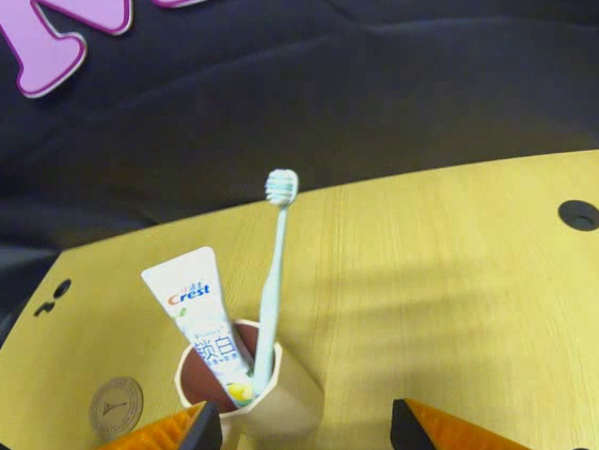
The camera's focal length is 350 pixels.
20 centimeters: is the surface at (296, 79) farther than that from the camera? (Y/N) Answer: Y.
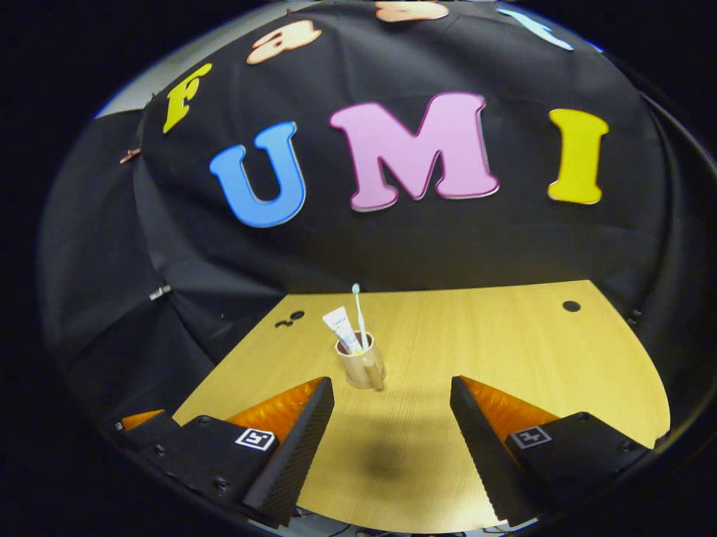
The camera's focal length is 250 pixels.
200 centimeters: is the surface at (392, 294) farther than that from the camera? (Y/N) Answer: N.
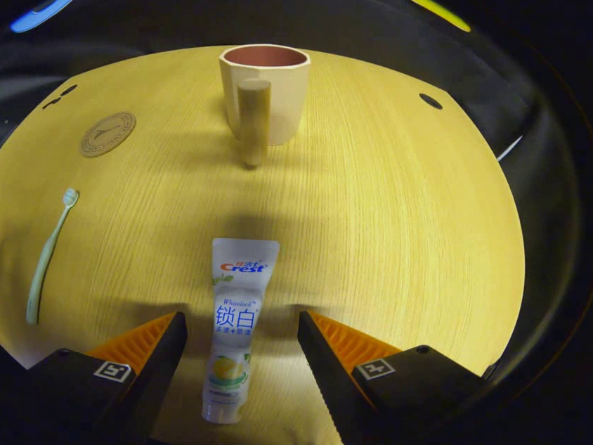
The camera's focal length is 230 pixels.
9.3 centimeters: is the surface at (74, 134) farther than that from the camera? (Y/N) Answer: Y.
